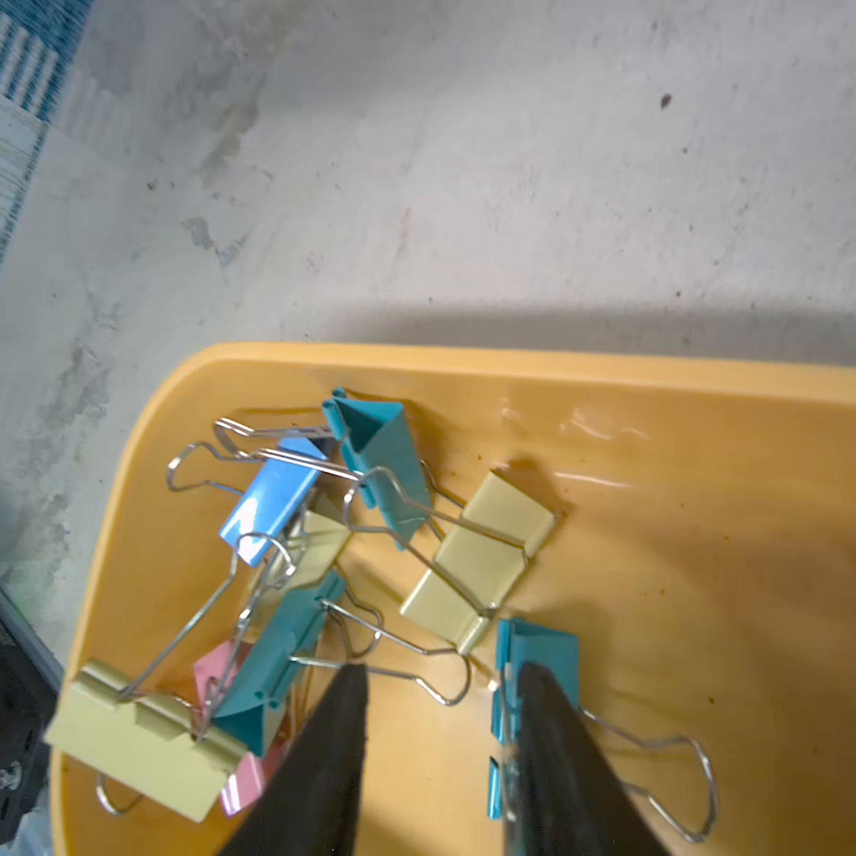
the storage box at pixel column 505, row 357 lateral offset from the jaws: right by 13 mm
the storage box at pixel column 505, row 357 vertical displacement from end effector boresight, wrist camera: up by 54 mm
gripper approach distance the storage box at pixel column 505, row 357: 35 mm
